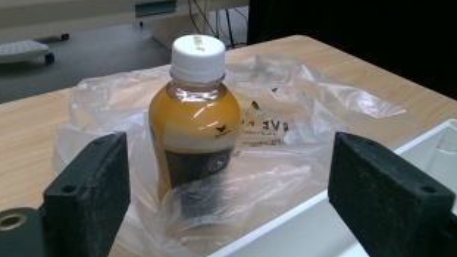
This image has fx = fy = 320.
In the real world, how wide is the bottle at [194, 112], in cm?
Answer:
Something like 5.3 cm.
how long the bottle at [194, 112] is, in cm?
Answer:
around 8.4 cm
